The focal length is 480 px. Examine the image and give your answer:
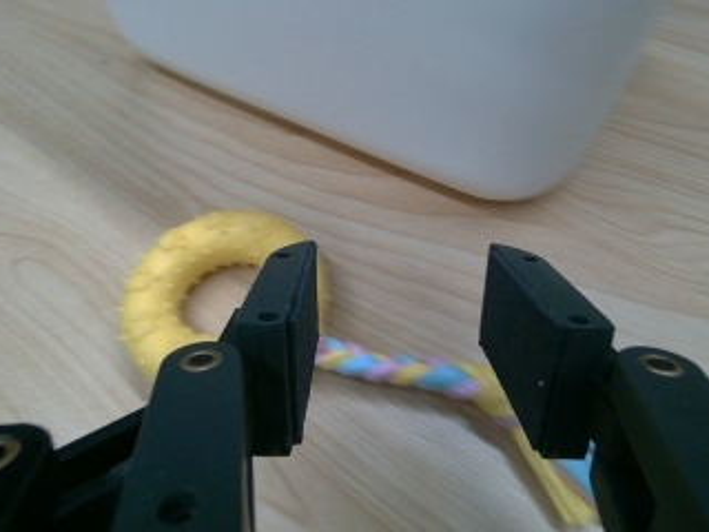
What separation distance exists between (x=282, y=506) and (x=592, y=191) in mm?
165

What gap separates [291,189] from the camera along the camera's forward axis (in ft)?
0.678

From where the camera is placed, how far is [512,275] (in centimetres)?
8.9

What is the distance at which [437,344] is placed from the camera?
0.534 feet

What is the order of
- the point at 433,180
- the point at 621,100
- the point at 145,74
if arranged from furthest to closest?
the point at 145,74 > the point at 621,100 > the point at 433,180

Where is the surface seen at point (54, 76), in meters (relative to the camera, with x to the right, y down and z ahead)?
(-0.164, -0.104, 0.265)

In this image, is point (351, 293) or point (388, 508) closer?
point (388, 508)

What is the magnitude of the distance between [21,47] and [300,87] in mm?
202

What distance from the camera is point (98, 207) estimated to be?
0.679 ft

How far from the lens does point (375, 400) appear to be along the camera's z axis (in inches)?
6.02

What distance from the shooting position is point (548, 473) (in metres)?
0.130

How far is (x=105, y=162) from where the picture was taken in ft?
0.731

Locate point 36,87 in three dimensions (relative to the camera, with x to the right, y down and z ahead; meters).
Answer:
(-0.171, -0.096, 0.260)

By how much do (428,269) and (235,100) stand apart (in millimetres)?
136

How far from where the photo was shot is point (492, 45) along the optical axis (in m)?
0.134

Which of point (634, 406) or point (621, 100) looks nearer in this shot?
point (634, 406)

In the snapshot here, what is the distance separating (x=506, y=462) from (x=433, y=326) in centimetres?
4.8
